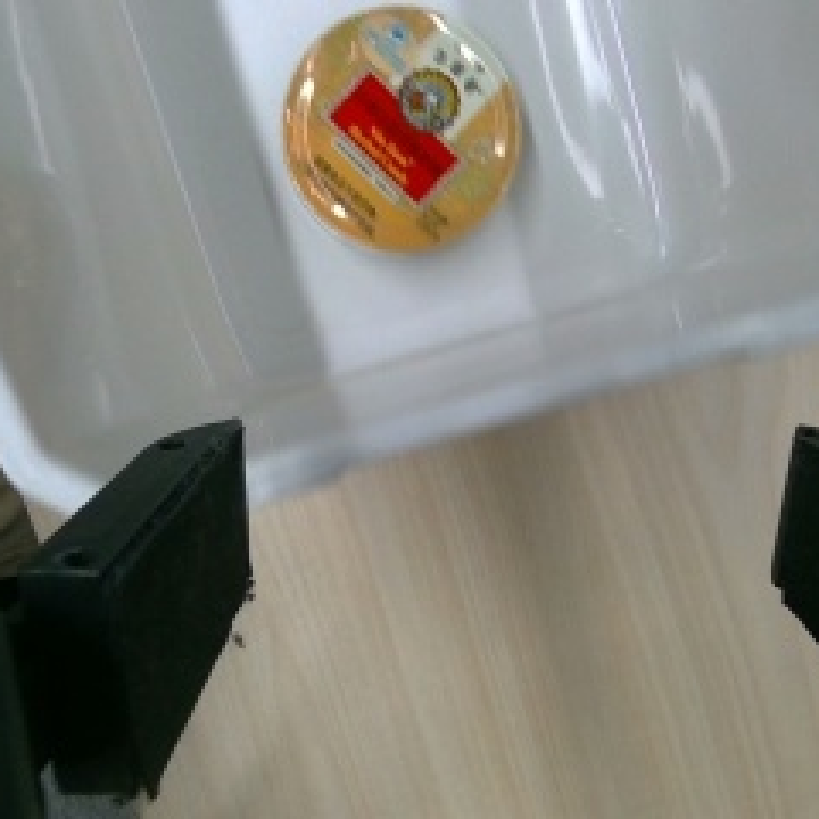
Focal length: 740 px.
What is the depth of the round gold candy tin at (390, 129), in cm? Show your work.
True size ~ 6.8 cm
Endpoints: (284, 129), (520, 129)
Size in pixels = 520 - 284 = 236 px
Depth = focal length * true size / size in pixels = 740 * 6.8 / 236 = 21.3 cm
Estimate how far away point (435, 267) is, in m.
0.246
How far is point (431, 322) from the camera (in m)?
0.249
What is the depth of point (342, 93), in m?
0.212
